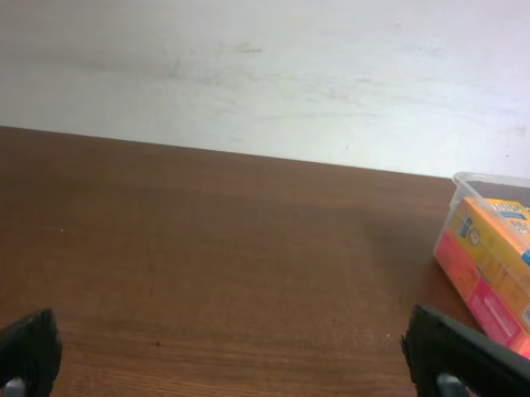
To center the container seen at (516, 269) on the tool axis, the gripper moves 23 cm to the right and 11 cm down.
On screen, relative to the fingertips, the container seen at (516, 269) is higher.
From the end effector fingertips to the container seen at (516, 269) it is 31 cm.
